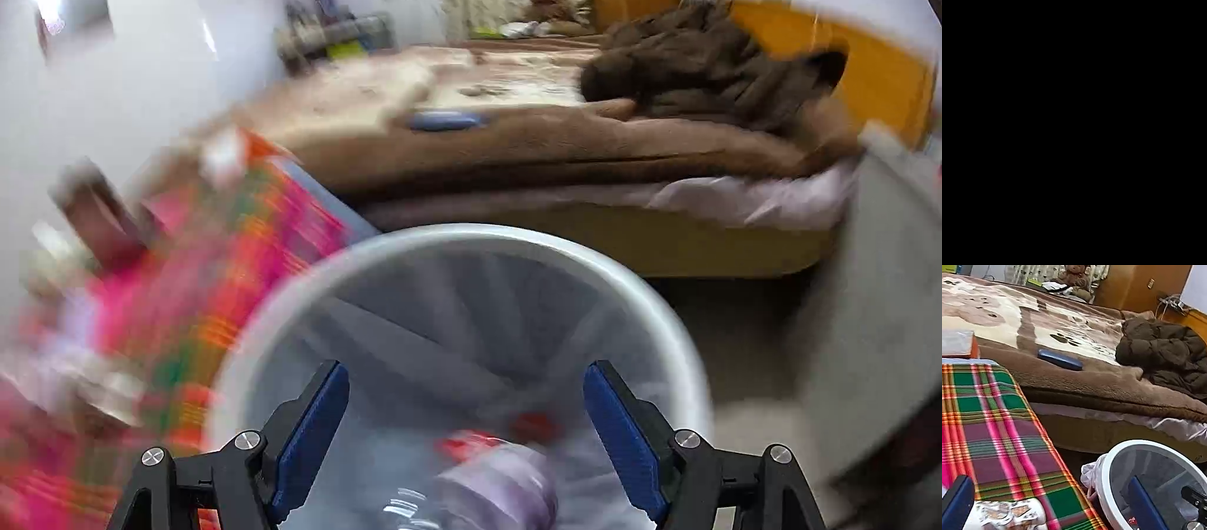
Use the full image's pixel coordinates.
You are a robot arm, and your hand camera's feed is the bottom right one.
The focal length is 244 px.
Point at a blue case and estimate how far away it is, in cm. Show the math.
Location: (1060, 358)
Opposite edges: (1037, 350), (1082, 368)
Apparent size = √((1082 - 1037)² + (368 - 350)²) = 48 px
Real size ≈ 15.6 cm
Distance = focal length × real size / apparent size = 244 × 15.6 / 48 = 79.3 cm
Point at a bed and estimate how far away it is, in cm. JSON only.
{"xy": [1038, 327], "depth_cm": 100.6}
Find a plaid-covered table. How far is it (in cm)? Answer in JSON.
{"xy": [983, 425], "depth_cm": 33.5}
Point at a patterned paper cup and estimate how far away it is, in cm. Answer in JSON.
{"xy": [1006, 528], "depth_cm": 19.0}
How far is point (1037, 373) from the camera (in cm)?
63.3
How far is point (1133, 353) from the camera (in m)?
0.892
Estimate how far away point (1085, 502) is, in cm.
28.2
